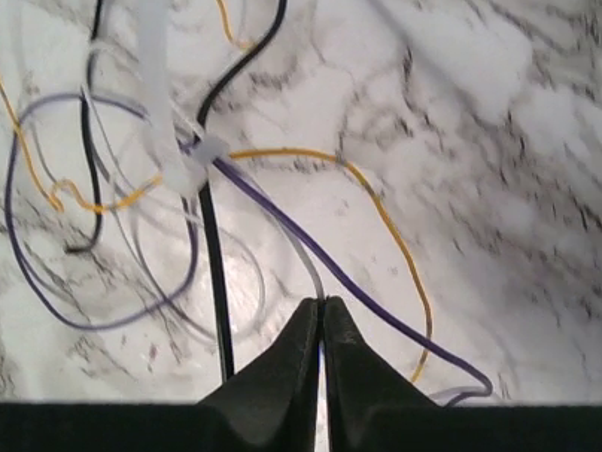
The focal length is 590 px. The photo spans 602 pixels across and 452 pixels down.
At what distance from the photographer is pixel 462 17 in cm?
19.0

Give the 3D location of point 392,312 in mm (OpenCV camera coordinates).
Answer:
(32, 30, 201)

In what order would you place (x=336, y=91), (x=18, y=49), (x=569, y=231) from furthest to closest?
1. (x=18, y=49)
2. (x=336, y=91)
3. (x=569, y=231)

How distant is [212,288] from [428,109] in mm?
104

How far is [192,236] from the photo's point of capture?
0.229m

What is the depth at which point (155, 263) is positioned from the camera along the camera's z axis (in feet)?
0.771

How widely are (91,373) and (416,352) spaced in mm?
138

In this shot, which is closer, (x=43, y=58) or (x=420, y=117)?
(x=420, y=117)

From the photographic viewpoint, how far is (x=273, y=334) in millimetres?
217

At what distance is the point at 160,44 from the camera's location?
0.760 feet

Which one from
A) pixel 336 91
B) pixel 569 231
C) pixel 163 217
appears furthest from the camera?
pixel 163 217

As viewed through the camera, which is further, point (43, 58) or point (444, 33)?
point (43, 58)

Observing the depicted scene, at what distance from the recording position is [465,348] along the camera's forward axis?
19.2cm

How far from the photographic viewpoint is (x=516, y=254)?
18.5 cm

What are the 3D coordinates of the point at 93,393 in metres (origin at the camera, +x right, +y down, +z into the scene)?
(-0.087, 0.070, 0.248)

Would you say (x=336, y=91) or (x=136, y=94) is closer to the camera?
(x=336, y=91)

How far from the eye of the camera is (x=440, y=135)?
19.3 centimetres

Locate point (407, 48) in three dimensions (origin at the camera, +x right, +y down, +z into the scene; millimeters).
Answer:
(36, -60, 197)

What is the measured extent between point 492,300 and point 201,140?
121mm

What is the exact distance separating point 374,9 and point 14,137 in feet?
0.540

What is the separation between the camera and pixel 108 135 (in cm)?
24.2

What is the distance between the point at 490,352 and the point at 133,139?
0.157 meters

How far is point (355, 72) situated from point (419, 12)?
0.029 m
